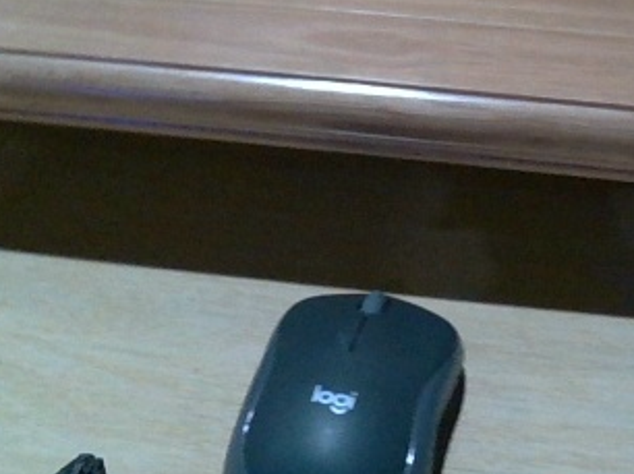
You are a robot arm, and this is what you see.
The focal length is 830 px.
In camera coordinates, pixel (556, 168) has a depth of 9.5 in.
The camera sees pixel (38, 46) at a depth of 10.2 in.
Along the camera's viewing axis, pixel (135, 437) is 9.6 in out.
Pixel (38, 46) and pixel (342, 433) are 5.9 in apart.
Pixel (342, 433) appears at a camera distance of 8.0 in.
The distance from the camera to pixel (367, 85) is 9.5 in.
